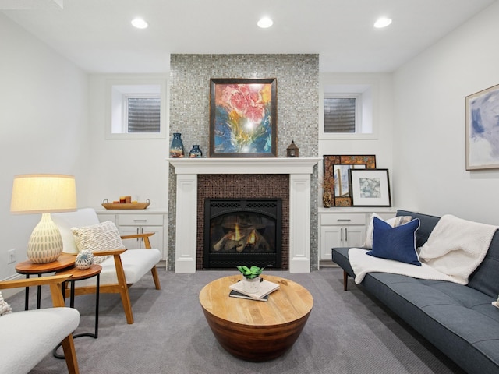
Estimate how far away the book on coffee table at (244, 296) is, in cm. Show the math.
Edges: (229, 293), (268, 298)
Actual size ~ 27.9 cm
Apparent size = sqrt((268 - 229)**2 + (298 - 293)**2) = 39 px
Focal length ~ 270 px
Depth = focal length * actual size / apparent size = 270 * 27.9 / 39 = 193.2 cm
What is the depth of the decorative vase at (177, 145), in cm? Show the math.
Edges: (177, 132), (177, 157)
Actual size ~ 31.9 cm
Apparent size = 157 - 132 = 25 px
Depth = focal length * actual size / apparent size = 270 * 31.9 / 25 = 344.5 cm
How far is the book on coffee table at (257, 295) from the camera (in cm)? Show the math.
Edges: (231, 285), (276, 290)
Actual size ~ 33.5 cm
Apparent size = sqrt((276 - 231)**2 + (290 - 285)**2) = 45 px
Depth = focal length * actual size / apparent size = 270 * 33.5 / 45 = 201.0 cm
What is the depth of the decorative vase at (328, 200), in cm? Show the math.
Edges: (326, 190), (326, 208)
Actual size ~ 25.3 cm
Apparent size = 208 - 190 = 18 px
Depth = focal length * actual size / apparent size = 270 * 25.3 / 18 = 379.5 cm
